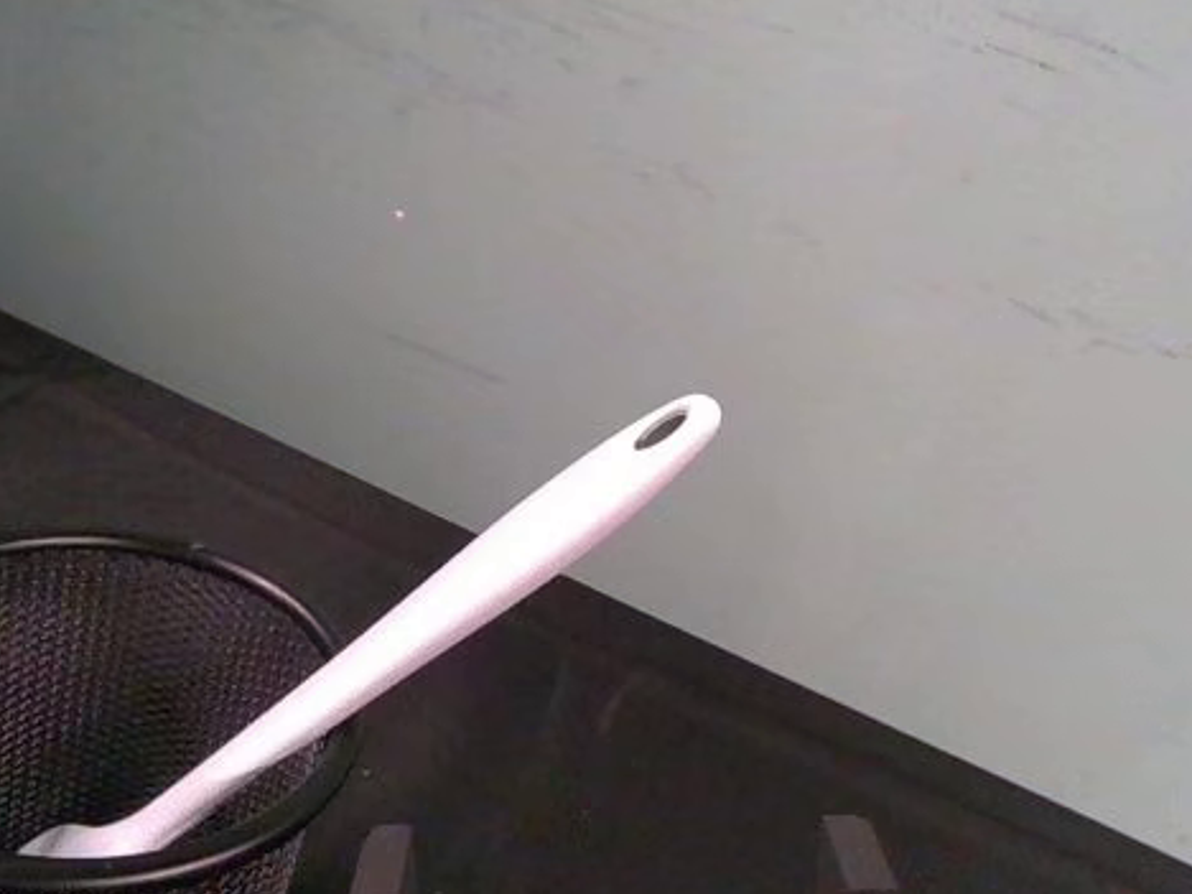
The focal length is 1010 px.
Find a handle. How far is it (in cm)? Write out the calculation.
Pixel: (620, 475)
Edges: (128, 834), (718, 408)
Size in the image = sqrt((718 - 128)^2 + (834 - 408)^2) = 728 px
True size ≈ 12.9 cm
Distance from the camera = focal length * true size / size in the image = 1010 * 12.9 / 728 = 17.9 cm
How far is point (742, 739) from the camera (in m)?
0.381
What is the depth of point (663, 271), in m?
0.689
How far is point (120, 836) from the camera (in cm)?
17.7
